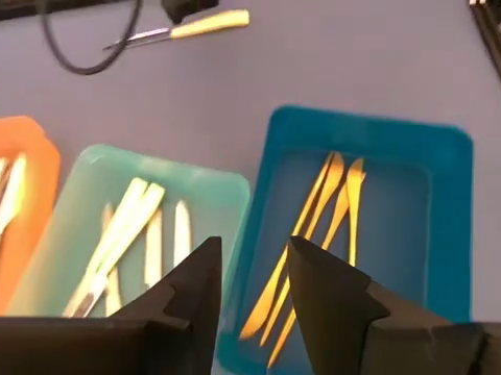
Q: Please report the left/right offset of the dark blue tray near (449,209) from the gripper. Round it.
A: The lateral offset of the dark blue tray near (449,209) from the gripper fingertips is 0.20 meters right.
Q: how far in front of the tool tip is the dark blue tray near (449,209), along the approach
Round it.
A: Looking down the gripper's axis, the fingertips are behind the dark blue tray near (449,209) by 0.19 meters.
